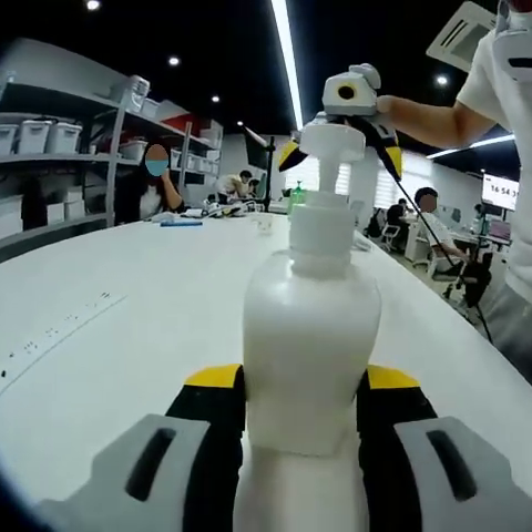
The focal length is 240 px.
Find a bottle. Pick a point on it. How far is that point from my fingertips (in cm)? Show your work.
Where the fingertips would meet: pixel (297, 357), depth ≈ 12.4 cm
Bottle: pixel (313, 305), depth ≈ 8.5 cm
Forward = object depth − fingertip depth = 8.5 − 12.4 = -3.9 cm
Right of the fingertips ≈ 0.7 cm
Down from the fingertips ≈ -3.6 cm
Straight-line distance = √(forward² + right² + down²) = √((-3.9)² + 0.7² + (-3.6)²) = 5.4 cm
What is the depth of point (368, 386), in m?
0.088
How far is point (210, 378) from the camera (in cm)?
9.0
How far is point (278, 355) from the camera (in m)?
0.086
